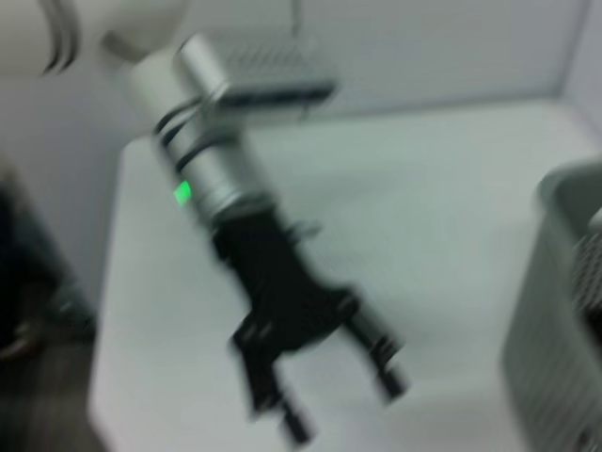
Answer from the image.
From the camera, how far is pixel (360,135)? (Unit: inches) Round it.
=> approximately 28 in
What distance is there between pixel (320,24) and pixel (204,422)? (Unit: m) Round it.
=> approximately 0.45 m
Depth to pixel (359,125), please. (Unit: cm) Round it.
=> approximately 74 cm
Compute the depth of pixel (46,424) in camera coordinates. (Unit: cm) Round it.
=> approximately 129 cm
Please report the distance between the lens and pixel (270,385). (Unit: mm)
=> approximately 337 mm
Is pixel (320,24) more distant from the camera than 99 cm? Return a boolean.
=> false
